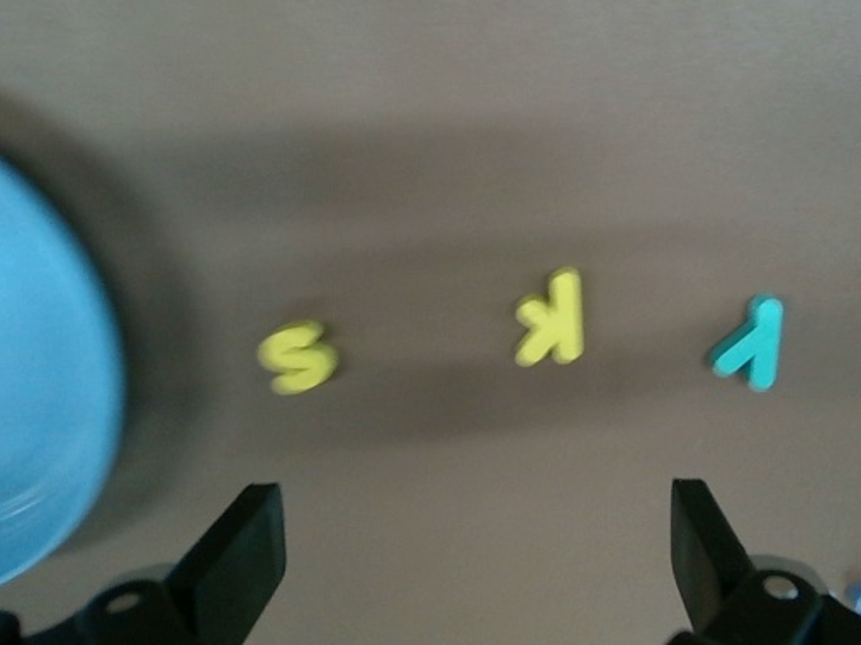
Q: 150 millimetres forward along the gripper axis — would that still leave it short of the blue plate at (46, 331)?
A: Nope.
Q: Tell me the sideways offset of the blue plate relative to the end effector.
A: Left 163 millimetres.
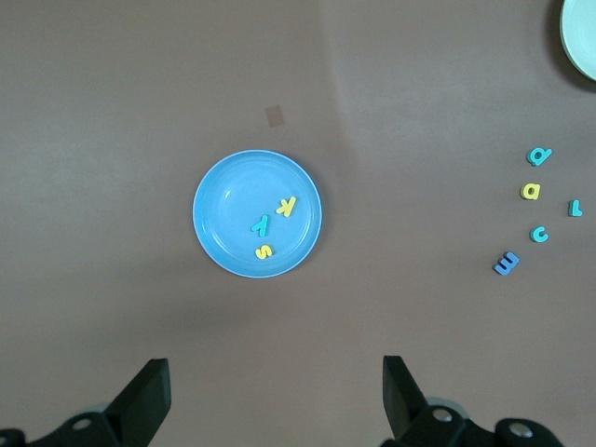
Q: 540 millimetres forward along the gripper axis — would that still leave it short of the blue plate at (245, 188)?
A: Nope.
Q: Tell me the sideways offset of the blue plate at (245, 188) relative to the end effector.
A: Left 78 millimetres.
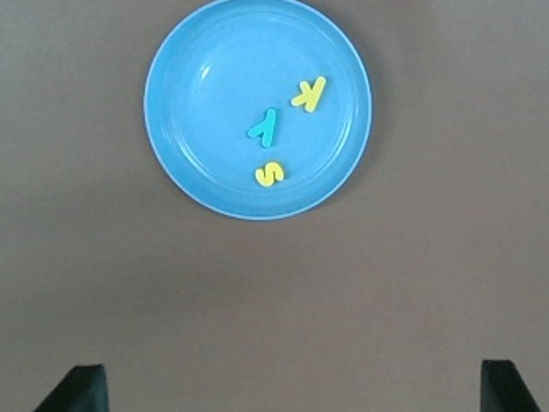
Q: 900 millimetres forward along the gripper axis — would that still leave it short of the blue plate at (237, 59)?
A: Nope.
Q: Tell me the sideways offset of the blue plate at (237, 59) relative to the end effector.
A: Left 80 millimetres.
